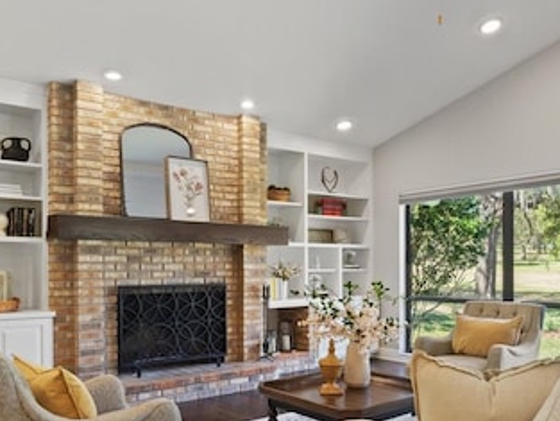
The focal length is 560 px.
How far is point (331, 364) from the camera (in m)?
3.16
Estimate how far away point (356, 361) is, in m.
3.25
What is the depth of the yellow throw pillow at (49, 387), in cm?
227.5
